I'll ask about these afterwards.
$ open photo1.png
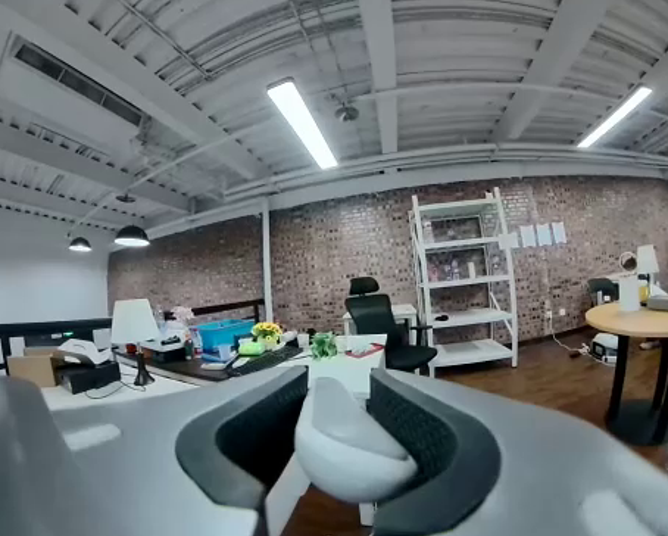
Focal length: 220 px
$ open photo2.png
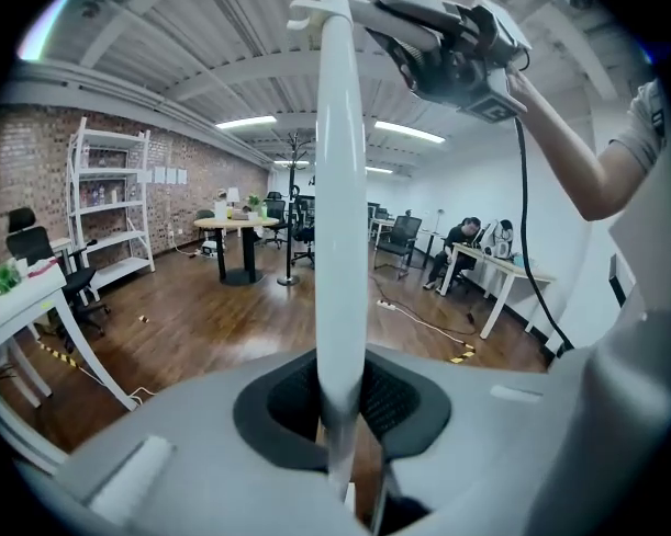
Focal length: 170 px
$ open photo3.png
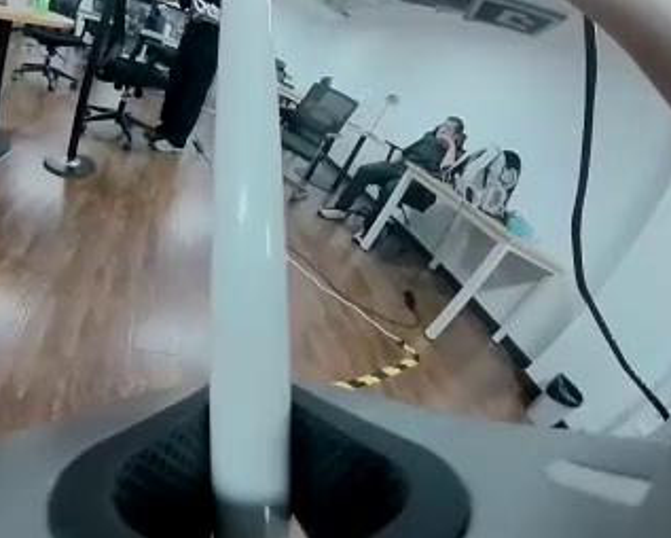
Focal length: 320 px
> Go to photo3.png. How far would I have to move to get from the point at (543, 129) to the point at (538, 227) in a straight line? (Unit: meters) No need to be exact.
roughly 0.8m
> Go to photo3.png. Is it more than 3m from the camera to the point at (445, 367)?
nope
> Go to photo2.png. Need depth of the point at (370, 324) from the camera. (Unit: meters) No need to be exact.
roughly 1.5m
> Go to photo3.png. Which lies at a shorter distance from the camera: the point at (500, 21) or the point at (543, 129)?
the point at (500, 21)
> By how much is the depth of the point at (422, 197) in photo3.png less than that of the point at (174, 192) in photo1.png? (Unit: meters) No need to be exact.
0.8m
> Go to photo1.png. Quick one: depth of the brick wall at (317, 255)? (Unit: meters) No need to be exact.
roughly 3.3m
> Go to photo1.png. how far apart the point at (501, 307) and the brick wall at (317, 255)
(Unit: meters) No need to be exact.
roughly 2.7m
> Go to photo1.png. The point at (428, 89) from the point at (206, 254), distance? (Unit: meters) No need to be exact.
roughly 4.1m
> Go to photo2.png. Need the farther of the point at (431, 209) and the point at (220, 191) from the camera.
the point at (431, 209)
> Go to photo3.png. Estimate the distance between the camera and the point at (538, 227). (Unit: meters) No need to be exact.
roughly 2.5m
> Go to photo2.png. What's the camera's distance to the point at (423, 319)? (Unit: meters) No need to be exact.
roughly 1.6m
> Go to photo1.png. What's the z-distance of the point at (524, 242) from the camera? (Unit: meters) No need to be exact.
roughly 2.5m
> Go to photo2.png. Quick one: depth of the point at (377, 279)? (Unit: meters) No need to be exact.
roughly 2.5m
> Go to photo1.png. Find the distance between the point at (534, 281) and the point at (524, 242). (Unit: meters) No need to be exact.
roughly 0.6m
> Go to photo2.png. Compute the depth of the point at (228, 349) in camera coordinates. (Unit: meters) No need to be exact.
roughly 1.0m
